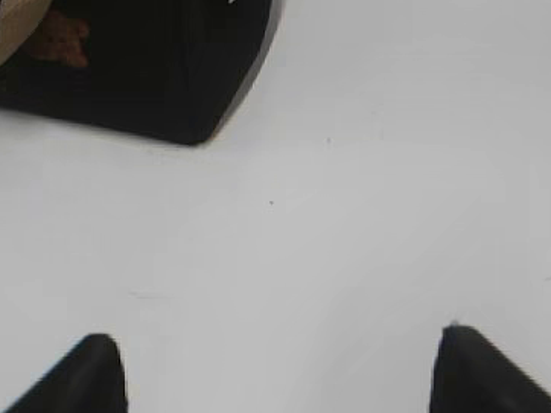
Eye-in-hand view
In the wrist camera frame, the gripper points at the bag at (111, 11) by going up.
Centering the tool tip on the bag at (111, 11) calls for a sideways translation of 8.3 cm to the left.
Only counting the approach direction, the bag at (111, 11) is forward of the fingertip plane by 30.7 cm.
